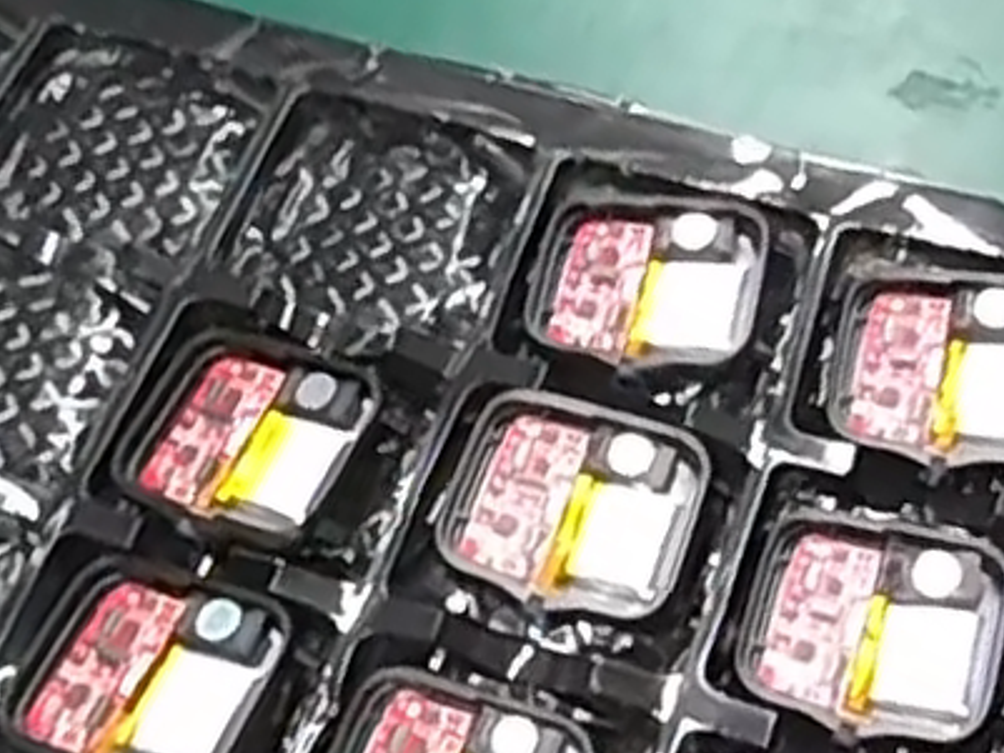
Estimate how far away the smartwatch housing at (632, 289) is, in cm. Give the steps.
Endpoints: (529, 292), (761, 290)
True size ~ 4.3 cm
Size in pixels = sqrt((761 - 529)**2 + (292 - 290)**2) = 232 px
Focal length ~ 1510 px
Distance from the camera = focal length * true size / size in pixels = 1510 * 4.3 / 232 = 28.0 cm
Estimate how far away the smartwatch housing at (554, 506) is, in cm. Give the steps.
Endpoints: (456, 471), (687, 548)
True size ~ 4.2 cm
Size in pixels = sqrt((687 - 456)**2 + (548 - 471)**2) = 243 px
Distance from the camera = focal length * true size / size in pixels = 1510 * 4.2 / 243 = 26.1 cm
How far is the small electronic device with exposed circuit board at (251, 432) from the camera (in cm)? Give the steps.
Endpoints: (292, 359), (201, 522)
True size ~ 3.3 cm
Size in pixels = sqrt((292 - 201)**2 + (522 - 359)**2) = 187 px
Distance from the camera = focal length * true size / size in pixels = 1510 * 3.3 / 187 = 26.6 cm
